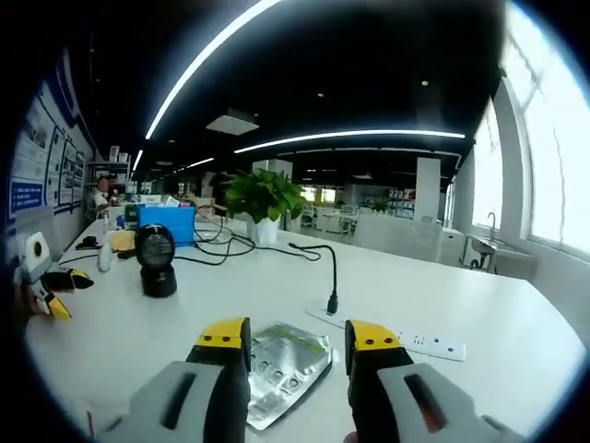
Operator: Which one is closer up, the surface at (282, 345) or the surface at (281, 137)?
Robot: the surface at (282, 345)
Operator: Estimate how far from the lens the surface at (386, 351) is. (Unit: m)
Robot: 0.07 m
Operator: What depth does the camera see the surface at (240, 80) at in m?
Robot: 2.26 m
Operator: The surface at (437, 188) is how far from the camera in m?
Robot: 4.08 m
Operator: How far is the surface at (240, 80) away from the surface at (282, 345) in m?
Robot: 3.30 m
